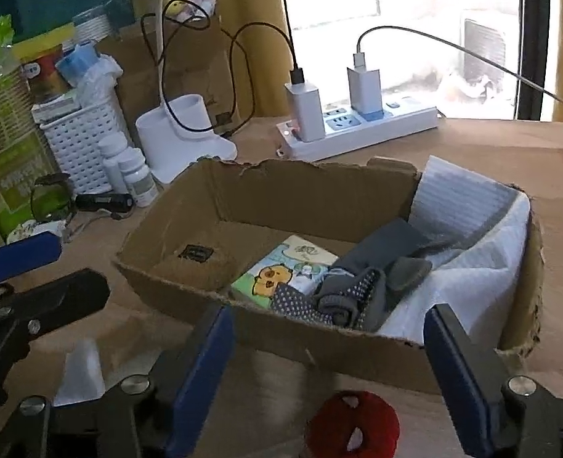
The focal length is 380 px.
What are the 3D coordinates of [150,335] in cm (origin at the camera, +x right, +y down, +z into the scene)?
(-10.1, 8.1, 27.2)

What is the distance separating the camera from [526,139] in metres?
0.36

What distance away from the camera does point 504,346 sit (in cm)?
16.8

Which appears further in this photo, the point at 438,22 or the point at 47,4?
the point at 438,22

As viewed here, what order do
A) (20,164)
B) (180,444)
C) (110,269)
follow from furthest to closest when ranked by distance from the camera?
1. (20,164)
2. (110,269)
3. (180,444)

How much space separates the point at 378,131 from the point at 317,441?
336 millimetres

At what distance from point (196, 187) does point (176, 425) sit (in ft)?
0.86

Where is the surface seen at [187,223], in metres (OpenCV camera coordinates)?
(-0.080, -0.004, 0.315)

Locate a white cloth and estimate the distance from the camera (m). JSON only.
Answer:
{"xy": [463, 276], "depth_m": 0.178}

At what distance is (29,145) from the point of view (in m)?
0.38

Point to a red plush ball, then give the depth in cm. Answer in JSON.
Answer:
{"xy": [353, 433], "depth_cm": 16.2}

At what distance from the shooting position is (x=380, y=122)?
1.325 ft

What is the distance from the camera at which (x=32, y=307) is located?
12.1 cm

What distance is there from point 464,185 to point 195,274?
0.19 meters

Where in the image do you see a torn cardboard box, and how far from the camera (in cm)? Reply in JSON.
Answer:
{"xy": [334, 350], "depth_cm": 18.4}

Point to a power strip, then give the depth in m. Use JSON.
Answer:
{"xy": [364, 121], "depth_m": 0.409}

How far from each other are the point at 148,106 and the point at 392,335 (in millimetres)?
426

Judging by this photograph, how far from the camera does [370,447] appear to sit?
0.510 feet

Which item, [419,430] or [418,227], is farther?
[418,227]

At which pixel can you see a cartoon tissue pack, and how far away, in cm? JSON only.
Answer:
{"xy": [287, 276], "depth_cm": 25.0}

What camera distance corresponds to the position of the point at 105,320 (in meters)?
0.29

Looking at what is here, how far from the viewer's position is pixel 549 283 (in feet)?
0.72
